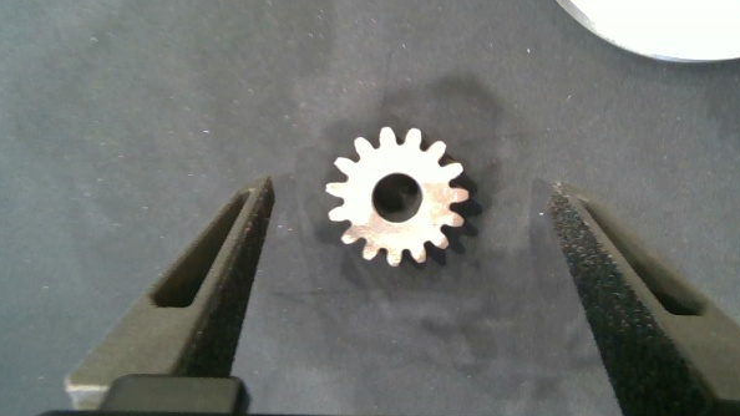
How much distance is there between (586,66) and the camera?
139 mm

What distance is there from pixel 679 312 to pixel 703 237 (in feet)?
0.303

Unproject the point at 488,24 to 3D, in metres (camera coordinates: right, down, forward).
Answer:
(0.041, -0.063, 0.137)

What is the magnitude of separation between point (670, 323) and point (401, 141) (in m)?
0.095

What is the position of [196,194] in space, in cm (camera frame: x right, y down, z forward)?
(-6.4, -0.5, 15.0)

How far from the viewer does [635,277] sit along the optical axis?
85 mm

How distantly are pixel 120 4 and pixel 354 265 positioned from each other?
12.3cm

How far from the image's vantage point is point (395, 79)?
140 millimetres

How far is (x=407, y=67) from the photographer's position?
0.140 metres

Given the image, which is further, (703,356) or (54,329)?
(54,329)

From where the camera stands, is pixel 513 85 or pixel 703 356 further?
pixel 513 85

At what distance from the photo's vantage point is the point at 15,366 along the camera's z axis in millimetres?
164

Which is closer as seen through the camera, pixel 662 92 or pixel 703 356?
pixel 703 356

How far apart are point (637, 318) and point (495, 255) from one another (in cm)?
7.1

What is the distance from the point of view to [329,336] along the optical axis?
15.9 cm

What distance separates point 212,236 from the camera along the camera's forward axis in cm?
9.9

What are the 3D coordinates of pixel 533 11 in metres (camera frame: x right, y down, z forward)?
(0.056, -0.067, 0.136)

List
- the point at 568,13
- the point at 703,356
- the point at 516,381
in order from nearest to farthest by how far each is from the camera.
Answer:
1. the point at 703,356
2. the point at 568,13
3. the point at 516,381

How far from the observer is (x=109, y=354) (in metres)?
0.069

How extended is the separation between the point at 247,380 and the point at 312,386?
26 mm

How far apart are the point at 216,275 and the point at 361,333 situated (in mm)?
85

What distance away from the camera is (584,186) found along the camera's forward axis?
14.6 centimetres

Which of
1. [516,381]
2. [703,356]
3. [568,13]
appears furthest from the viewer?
[516,381]
